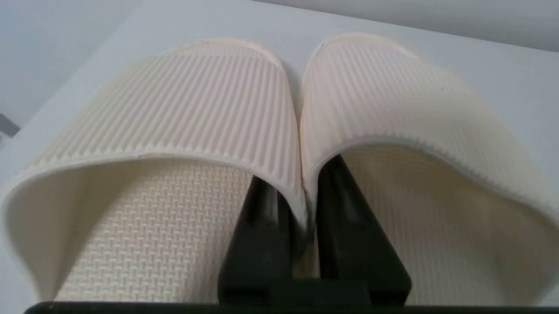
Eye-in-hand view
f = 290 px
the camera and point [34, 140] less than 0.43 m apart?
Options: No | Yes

Yes

